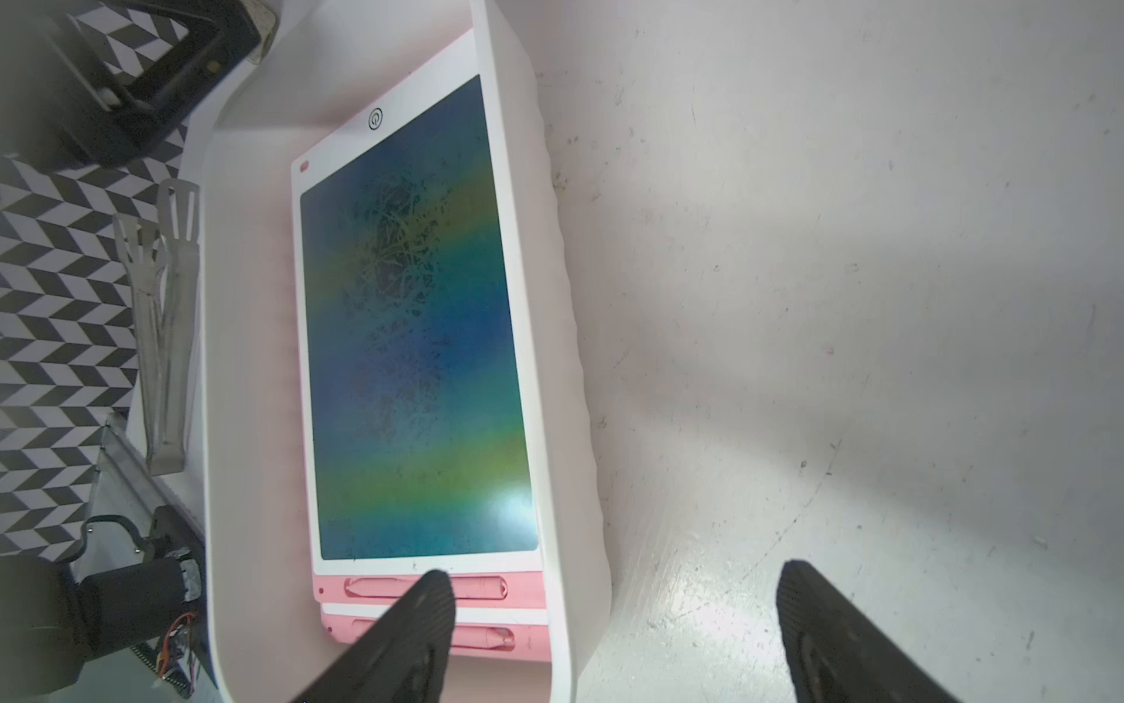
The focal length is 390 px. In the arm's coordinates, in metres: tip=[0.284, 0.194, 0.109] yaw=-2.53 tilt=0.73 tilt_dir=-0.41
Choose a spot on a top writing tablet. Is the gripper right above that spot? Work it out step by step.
Top writing tablet: pixel (414, 316)
Spot straight below the gripper: (664, 505)
Error right in the image ~ -0.117 m
Error up in the image ~ 0.086 m
Image right, in the arm's axes = (cos(yaw), sin(yaw)) = (cos(-2.53), sin(-2.53)) = (-0.819, -0.574)
Image up, in the arm's axes = (-sin(yaw), cos(yaw)) = (0.574, -0.819)
Move = error right * image right + error up * image up = -0.117 * (-0.819, -0.574) + 0.086 * (0.574, -0.819) = (0.145, -0.003) m
Target = tip + move = (0.284, 0.194) + (0.145, -0.003) = (0.429, 0.191) m
Distance to move = sqrt(0.145**2 + (-0.003)**2) = 0.145 m
Lined up (within 0.02 m)? 0.145 >= 0.02, so no
